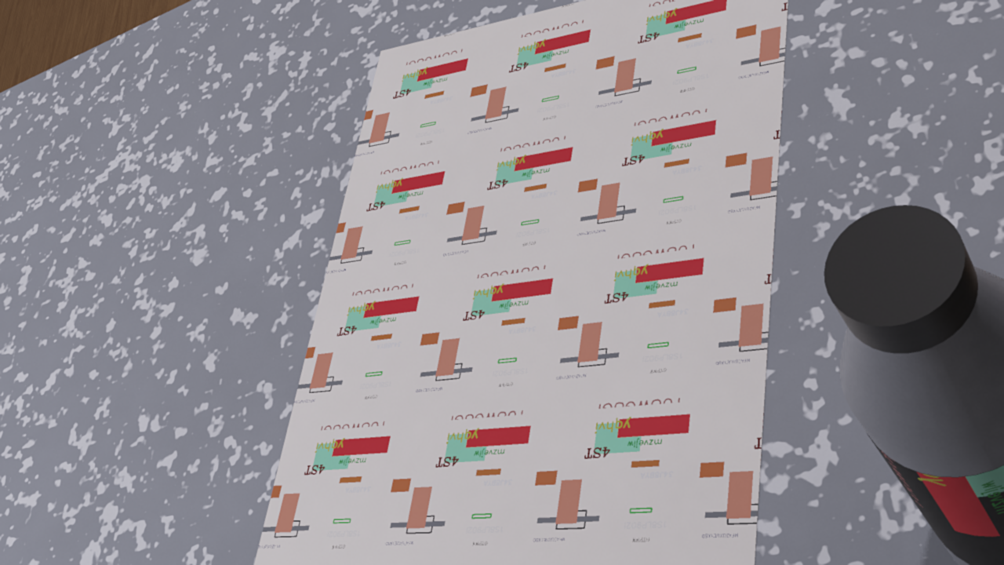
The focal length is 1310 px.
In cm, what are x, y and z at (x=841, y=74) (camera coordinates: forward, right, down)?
(50.3, 13.1, -8.0)

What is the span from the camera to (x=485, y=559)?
1.553 feet

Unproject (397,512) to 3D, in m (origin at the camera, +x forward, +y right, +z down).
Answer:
(0.503, -0.040, 0.089)

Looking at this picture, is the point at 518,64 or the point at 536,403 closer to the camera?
the point at 536,403

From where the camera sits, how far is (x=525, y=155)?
565 millimetres

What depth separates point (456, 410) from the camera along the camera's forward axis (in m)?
0.514

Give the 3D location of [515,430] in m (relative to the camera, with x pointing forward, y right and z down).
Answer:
(0.495, 0.005, 0.056)

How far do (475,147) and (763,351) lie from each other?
18.2 cm

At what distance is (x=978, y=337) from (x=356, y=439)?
30.0cm

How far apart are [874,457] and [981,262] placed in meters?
0.076

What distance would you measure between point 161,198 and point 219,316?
102 millimetres

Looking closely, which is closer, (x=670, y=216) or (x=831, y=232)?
(x=831, y=232)

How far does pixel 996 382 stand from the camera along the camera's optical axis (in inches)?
11.48

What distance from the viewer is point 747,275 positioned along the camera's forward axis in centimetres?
47.9

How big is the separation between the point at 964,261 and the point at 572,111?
30.7 cm

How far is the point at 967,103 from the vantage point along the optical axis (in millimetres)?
469

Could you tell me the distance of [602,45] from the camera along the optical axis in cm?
57.5

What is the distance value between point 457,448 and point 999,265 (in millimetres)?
208

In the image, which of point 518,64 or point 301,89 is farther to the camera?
point 301,89

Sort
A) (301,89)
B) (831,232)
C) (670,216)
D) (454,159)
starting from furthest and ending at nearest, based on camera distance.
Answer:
(301,89), (454,159), (670,216), (831,232)

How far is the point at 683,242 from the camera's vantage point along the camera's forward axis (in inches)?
19.69

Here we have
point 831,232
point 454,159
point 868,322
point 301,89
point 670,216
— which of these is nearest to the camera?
point 868,322

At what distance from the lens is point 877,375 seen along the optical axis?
0.298m
